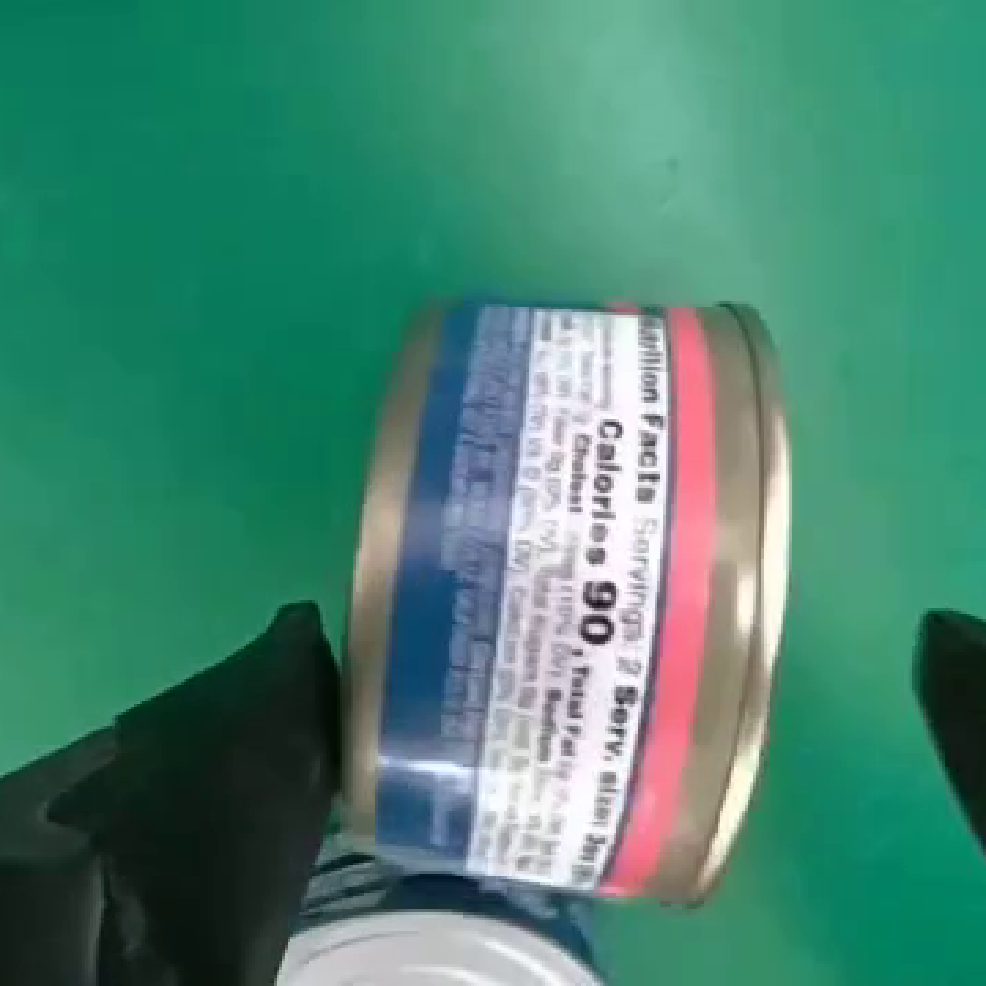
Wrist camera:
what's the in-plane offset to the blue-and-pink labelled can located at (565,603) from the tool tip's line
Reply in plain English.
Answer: To center the blue-and-pink labelled can located at (565,603) on the tool axis, the gripper moves 1.0 centimeters to the left and 1.4 centimeters up.
